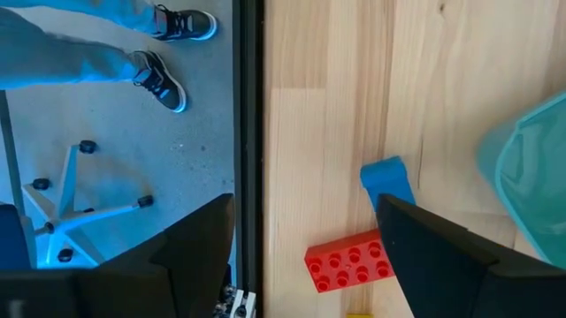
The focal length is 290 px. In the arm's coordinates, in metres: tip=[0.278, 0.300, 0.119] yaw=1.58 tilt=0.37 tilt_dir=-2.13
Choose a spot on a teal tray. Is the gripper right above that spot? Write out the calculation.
Teal tray: at (531, 185)
Where the gripper would land: (344, 157)
Error right in the picture ≈ 0.125 m
Error up in the picture ≈ -0.013 m
Picture right, in the arm's axes = (cos(yaw), sin(yaw)) = (cos(1.58), sin(1.58)) = (-0.009, 1.000)
Picture up, in the arm's axes = (-sin(yaw), cos(yaw)) = (-1.000, -0.009)
Move = error right · picture right + error up · picture up = 0.125 · (-0.009, 1.000) + (-0.013) · (-1.000, -0.009) = (0.012, 0.125) m
New position = tip + move = (0.278, 0.300) + (0.012, 0.125) = (0.290, 0.425) m
Distance to move = √(0.012² + 0.125²) = 0.126 m
Lined up (within 0.02 m)? 0.126 ≥ 0.02, so no
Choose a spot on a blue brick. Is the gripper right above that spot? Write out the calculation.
Blue brick: at (387, 179)
Where the gripper would land: (344, 157)
Error right in the picture ≈ 0.033 m
Error up in the picture ≈ -0.011 m
Picture right, in the arm's axes = (cos(yaw), sin(yaw)) = (cos(1.58), sin(1.58)) = (-0.009, 1.000)
Picture up, in the arm's axes = (-sin(yaw), cos(yaw)) = (-1.000, -0.009)
Move = error right · picture right + error up · picture up = 0.033 · (-0.009, 1.000) + (-0.011) · (-1.000, -0.009) = (0.011, 0.033) m
New position = tip + move = (0.278, 0.300) + (0.011, 0.033) = (0.289, 0.333) m
Distance to move = √(0.011² + 0.033²) = 0.035 m
Lined up (within 0.02 m)? 0.035 ≥ 0.02, so no
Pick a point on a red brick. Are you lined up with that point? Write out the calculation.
Red brick: at (348, 261)
Where the gripper would land: (344, 157)
Error right in the picture ≈ 0.008 m
Error up in the picture ≈ -0.078 m
Picture right, in the arm's axes = (cos(yaw), sin(yaw)) = (cos(1.58), sin(1.58)) = (-0.009, 1.000)
Picture up, in the arm's axes = (-sin(yaw), cos(yaw)) = (-1.000, -0.009)
Move = error right · picture right + error up · picture up = 0.008 · (-0.009, 1.000) + (-0.078) · (-1.000, -0.009) = (0.078, 0.009) m
New position = tip + move = (0.278, 0.300) + (0.078, 0.009) = (0.356, 0.309) m
Distance to move = √(0.078² + 0.009²) = 0.079 m
Lined up (within 0.02 m)? 0.079 ≥ 0.02, so no
